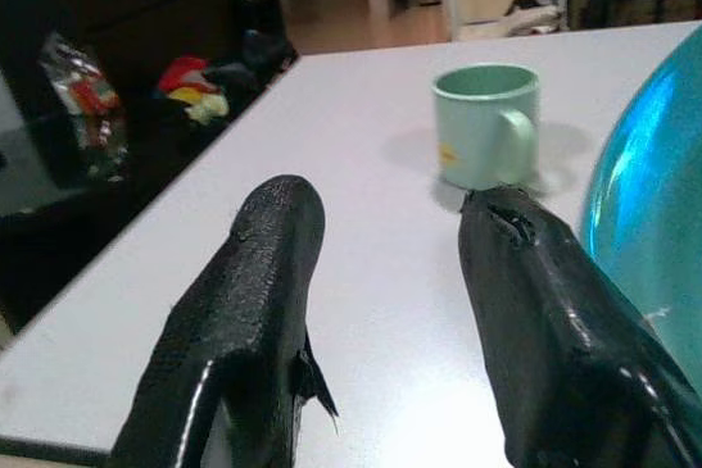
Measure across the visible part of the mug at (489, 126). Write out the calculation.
True size ≈ 7.1 cm
Opposite edges: (438, 126), (535, 126)
Apparent size = 535 - 438 = 97 px
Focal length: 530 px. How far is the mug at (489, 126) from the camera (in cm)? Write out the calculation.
Depth = focal length * true size / apparent size = 530 * 7.1 / 97 = 38.8 cm
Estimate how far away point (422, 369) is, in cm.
26.7
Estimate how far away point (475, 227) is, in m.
0.089
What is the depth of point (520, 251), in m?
0.072
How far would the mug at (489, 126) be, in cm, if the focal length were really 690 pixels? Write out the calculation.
Depth = focal length * true size / apparent size = 690 * 7.1 / 97 = 50.5 cm
